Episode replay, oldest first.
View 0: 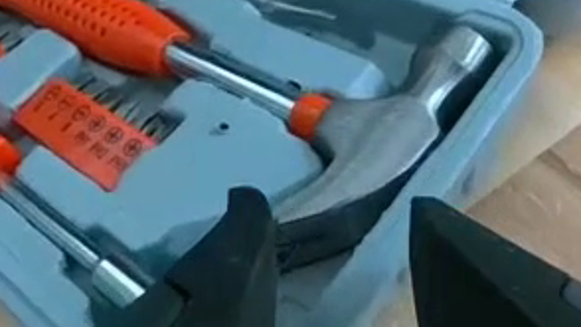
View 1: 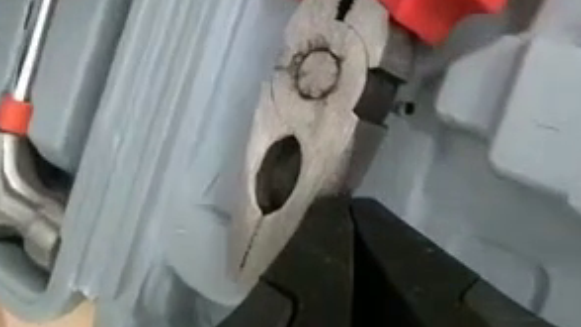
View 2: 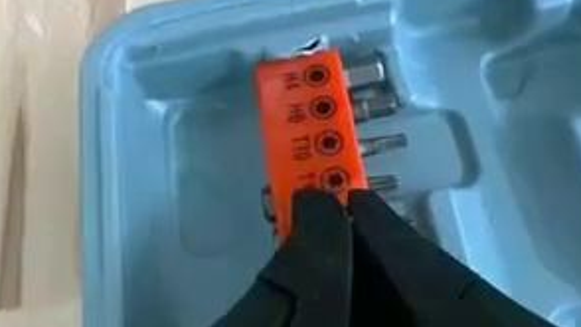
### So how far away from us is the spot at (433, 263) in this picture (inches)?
Approximately 3.1 inches.

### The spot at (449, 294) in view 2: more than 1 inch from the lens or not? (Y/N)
Y

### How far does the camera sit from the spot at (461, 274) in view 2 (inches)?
About 3.0 inches from the camera.

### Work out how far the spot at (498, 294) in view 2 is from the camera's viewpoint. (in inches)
2.8 inches, roughly.

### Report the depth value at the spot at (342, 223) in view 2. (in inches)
Approximately 3.7 inches.

